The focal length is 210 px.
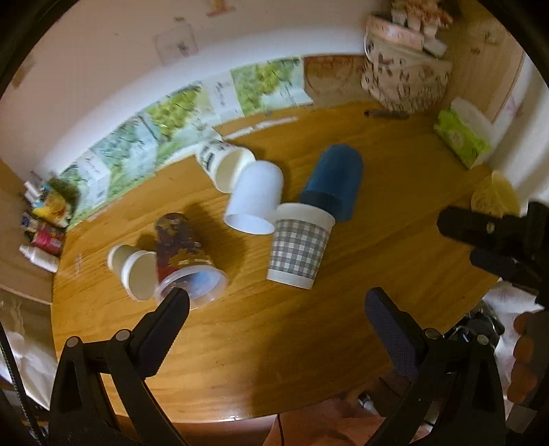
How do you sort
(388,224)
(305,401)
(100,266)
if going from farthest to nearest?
1. (100,266)
2. (388,224)
3. (305,401)

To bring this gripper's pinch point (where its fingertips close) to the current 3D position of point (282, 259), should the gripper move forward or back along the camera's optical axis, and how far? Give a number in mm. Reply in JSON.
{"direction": "forward", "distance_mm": 86}

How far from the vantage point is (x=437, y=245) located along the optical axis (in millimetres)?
250

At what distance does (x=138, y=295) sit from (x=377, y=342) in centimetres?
31.8

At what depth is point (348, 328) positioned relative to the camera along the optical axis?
22.6 centimetres

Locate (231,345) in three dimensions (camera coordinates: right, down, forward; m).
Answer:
(-0.055, 0.147, 0.233)

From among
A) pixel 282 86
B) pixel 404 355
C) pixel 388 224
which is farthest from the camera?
pixel 282 86

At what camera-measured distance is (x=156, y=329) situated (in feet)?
0.239

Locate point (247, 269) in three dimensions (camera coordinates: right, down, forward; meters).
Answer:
(-0.036, 0.053, 0.271)

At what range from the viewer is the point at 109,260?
0.245 m

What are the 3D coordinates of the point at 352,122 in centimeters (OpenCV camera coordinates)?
(15.5, -21.2, 36.4)

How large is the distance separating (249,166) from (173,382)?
1.071ft

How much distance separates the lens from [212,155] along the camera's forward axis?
28.0 cm

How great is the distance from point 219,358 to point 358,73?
63.9cm

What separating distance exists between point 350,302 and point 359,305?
1.2cm

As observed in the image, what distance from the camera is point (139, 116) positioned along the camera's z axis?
32.8cm

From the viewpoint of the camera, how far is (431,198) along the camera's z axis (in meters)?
0.281

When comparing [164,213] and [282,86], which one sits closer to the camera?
[164,213]

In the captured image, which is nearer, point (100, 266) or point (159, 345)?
point (159, 345)

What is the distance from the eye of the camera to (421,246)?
25.4cm

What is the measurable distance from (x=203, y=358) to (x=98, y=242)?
12.68 inches

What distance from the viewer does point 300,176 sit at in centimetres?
32.1

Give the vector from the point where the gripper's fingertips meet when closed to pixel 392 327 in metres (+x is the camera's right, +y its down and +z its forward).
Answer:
(0.052, 0.008, -0.056)

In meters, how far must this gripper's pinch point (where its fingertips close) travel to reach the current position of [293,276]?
0.083

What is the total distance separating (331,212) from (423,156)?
0.838 ft

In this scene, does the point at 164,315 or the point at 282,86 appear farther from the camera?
the point at 282,86

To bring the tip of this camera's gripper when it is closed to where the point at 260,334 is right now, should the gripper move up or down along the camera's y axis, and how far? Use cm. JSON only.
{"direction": "down", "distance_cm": 9.4}
